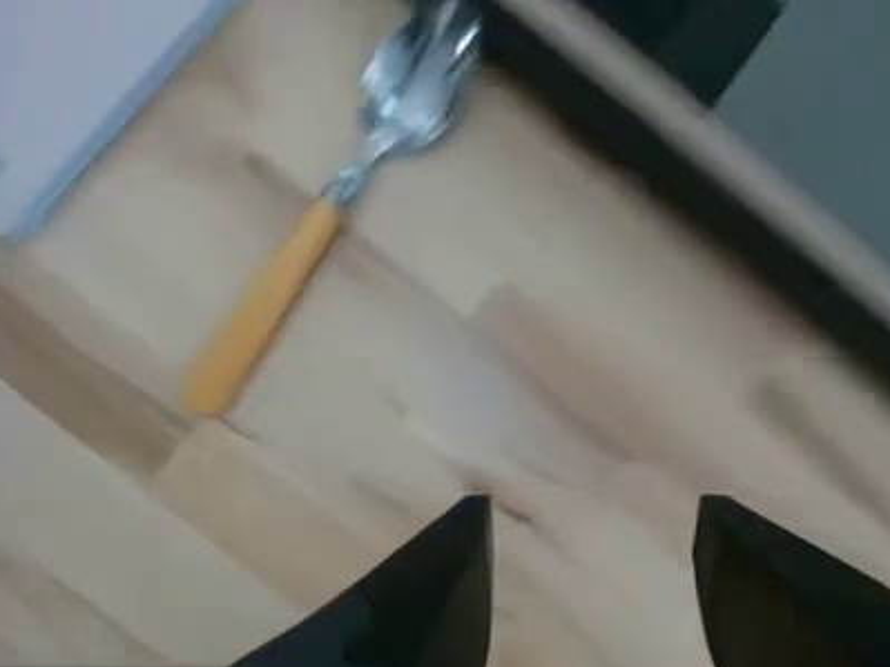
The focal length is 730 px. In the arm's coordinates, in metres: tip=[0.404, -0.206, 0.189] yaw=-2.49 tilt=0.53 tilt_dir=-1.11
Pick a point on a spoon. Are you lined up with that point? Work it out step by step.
Spoon: pixel (411, 81)
Spot straight below the gripper: (498, 524)
Error right in the image ≈ -0.040 m
Error up in the image ≈ 0.177 m
Image right, in the arm's axes = (cos(yaw), sin(yaw)) = (cos(-2.49), sin(-2.49)) = (-0.795, -0.606)
Image up, in the arm's axes = (-sin(yaw), cos(yaw)) = (0.606, -0.795)
Move = error right · image right + error up · image up = -0.040 · (-0.795, -0.606) + 0.177 · (0.606, -0.795) = (0.139, -0.116) m
Goal = tip + move = (0.404, -0.206) + (0.139, -0.116) = (0.543, -0.322) m
Length of the move = √(0.139² + (-0.116)²) = 0.181 m
Lined up (within 0.02 m)? 0.181 ≥ 0.02, so no
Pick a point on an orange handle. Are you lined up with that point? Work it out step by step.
Orange handle: pixel (217, 375)
Spot straight below the gripper: (498, 524)
Error right in the image ≈ -0.112 m
Error up in the image ≈ 0.056 m
Image right, in the arm's axes = (cos(yaw), sin(yaw)) = (cos(-2.49), sin(-2.49)) = (-0.795, -0.606)
Image up, in the arm's axes = (-sin(yaw), cos(yaw)) = (0.606, -0.795)
Move = error right · image right + error up · image up = -0.112 · (-0.795, -0.606) + 0.056 · (0.606, -0.795) = (0.123, 0.023) m
Goal = tip + move = (0.404, -0.206) + (0.123, 0.023) = (0.527, -0.183) m
Length of the move = √(0.123² + 0.023²) = 0.125 m
Lined up (within 0.02 m)? 0.125 ≥ 0.02, so no
